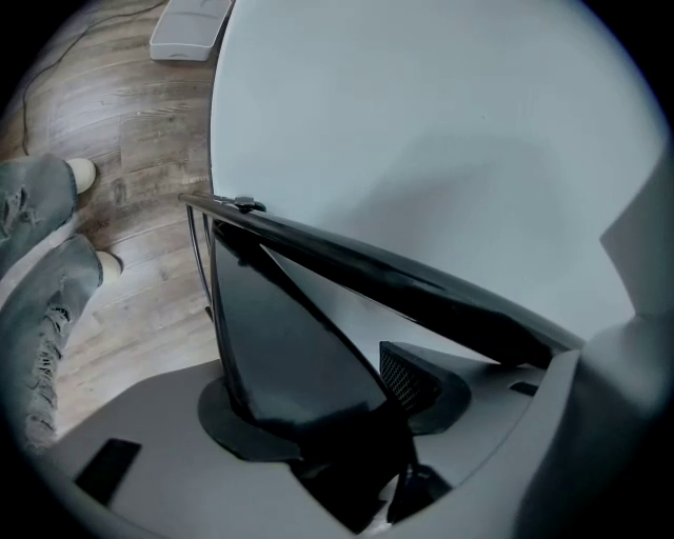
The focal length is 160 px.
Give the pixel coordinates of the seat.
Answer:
(274, 336)

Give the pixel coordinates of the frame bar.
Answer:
(369, 273)

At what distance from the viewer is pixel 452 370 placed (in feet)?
0.170
